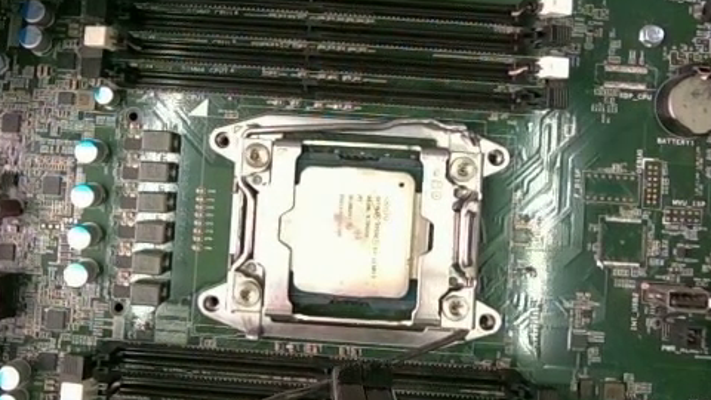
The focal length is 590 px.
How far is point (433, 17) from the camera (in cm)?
20.2
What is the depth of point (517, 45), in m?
0.20
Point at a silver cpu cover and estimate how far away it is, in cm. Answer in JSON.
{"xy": [354, 231], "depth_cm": 19.4}
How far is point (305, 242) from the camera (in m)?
0.19
